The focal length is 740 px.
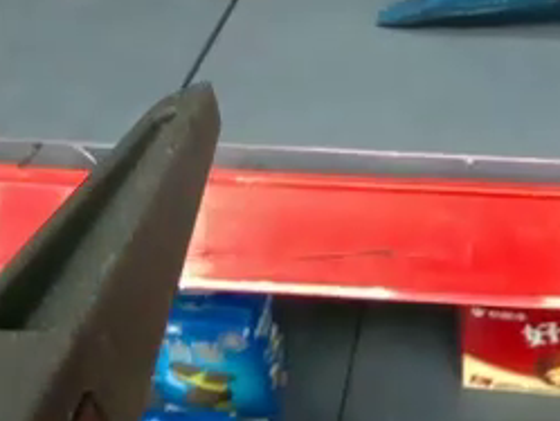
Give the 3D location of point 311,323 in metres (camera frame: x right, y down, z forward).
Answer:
(0.033, 0.106, 0.730)

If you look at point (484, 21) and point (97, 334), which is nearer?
point (97, 334)

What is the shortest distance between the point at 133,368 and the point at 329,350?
0.624 m

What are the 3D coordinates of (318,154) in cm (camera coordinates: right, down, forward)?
(1.3, -1.9, 24.7)

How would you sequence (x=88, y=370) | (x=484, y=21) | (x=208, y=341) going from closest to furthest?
(x=88, y=370)
(x=484, y=21)
(x=208, y=341)

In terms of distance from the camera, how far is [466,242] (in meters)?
0.239

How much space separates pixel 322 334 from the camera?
721 millimetres

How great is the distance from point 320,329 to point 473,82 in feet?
1.597

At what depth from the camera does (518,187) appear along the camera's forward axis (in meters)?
0.229

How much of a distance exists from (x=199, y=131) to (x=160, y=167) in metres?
0.015

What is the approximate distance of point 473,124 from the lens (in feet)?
0.806

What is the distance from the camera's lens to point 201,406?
2.172ft

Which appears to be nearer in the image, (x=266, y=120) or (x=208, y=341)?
(x=266, y=120)

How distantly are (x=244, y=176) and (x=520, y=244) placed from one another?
0.093m

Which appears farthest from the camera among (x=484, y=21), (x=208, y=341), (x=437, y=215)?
(x=208, y=341)

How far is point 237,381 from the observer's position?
24.96 inches

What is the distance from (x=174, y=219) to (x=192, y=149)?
0.013 m

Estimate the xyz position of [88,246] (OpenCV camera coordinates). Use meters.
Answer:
(-0.022, 0.004, 0.098)

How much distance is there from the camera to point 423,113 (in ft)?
0.831

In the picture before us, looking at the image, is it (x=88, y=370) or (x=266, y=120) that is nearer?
(x=88, y=370)

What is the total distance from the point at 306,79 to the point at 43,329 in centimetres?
20.3

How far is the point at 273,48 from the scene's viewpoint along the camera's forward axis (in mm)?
297

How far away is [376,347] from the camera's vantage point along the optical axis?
70.0 centimetres
